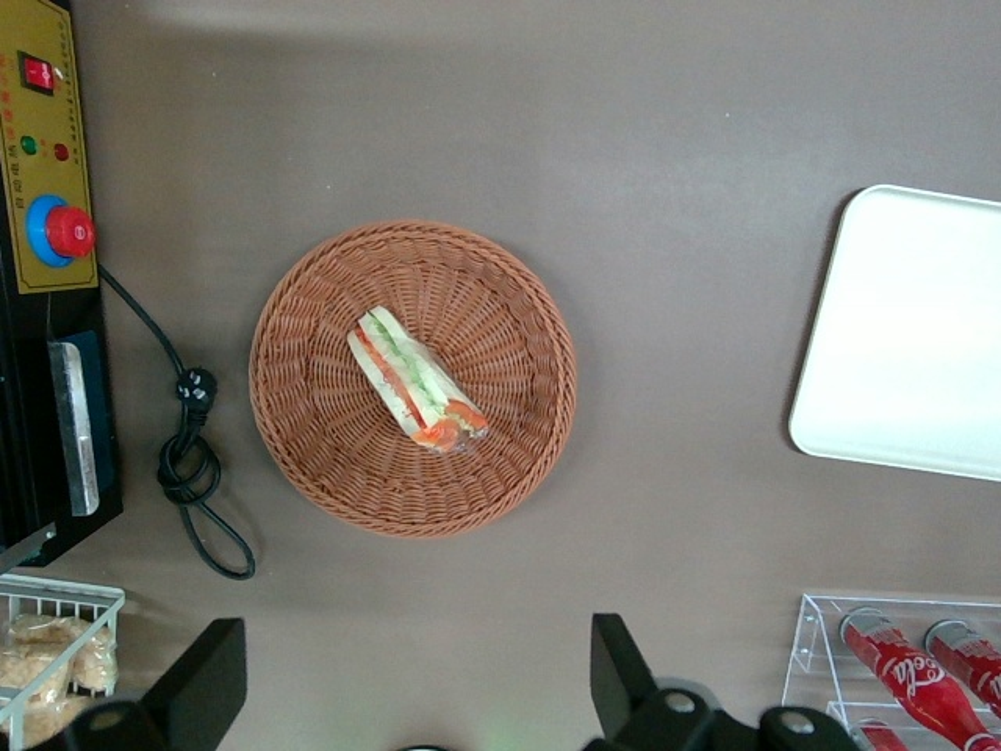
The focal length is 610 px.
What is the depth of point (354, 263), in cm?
54.9
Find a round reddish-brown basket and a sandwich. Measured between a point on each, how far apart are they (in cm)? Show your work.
Round reddish-brown basket: at (313, 424), depth ≈ 58.9 cm
Sandwich: at (412, 380), depth ≈ 49.4 cm
Difference across the image ≈ 11.8 cm
Depth difference = 58.9 - 49.4 = 9.5 cm
Distance = √(difference across the image² + depth difference²) = √(11.8² + 9.5²) = 15.1 cm
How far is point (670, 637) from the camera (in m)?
0.66
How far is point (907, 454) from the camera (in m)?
0.61
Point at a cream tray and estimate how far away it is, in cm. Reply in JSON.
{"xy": [915, 329], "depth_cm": 58.6}
